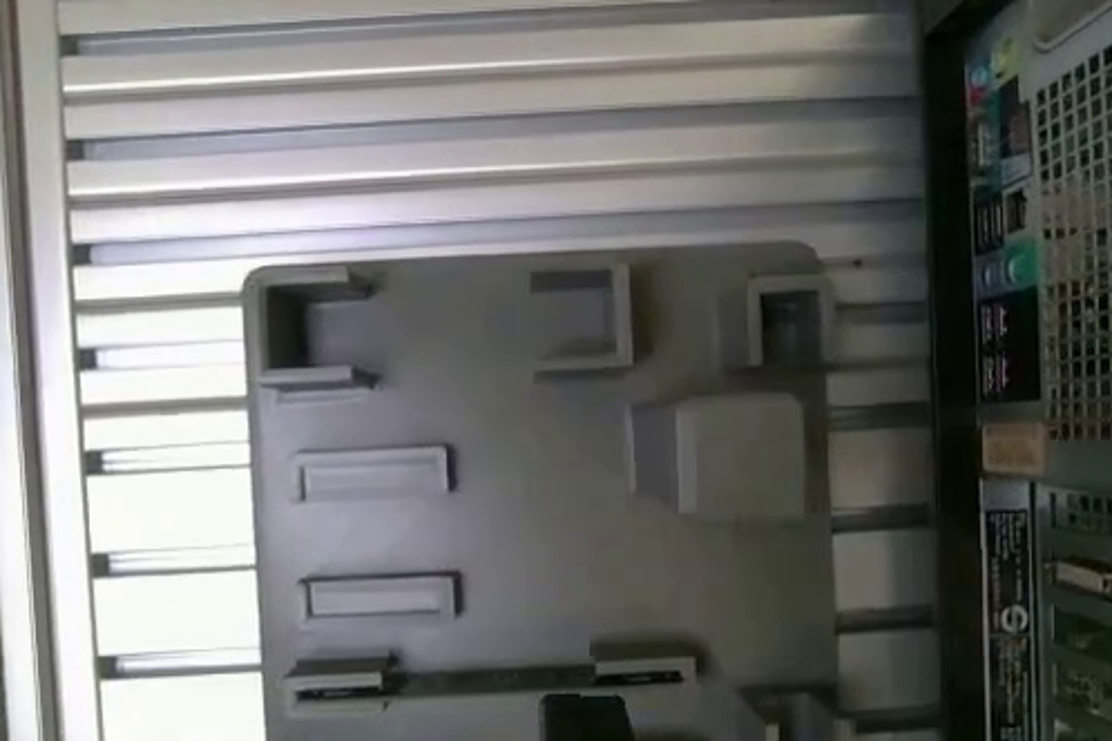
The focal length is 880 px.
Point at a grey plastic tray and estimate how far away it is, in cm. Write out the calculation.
Pixel: (541, 469)
Opposite edges: (258, 540), (827, 515)
Size in pixels = sqrt((827 - 258)^2 + (540 - 515)^2) = 570 px
Physical size: about 21.5 cm
Depth = focal length * physical size / size in pixels = 880 * 21.5 / 570 = 33.2 cm
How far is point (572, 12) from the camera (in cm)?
33.5
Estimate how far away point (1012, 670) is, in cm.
31.9
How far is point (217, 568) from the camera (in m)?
0.338
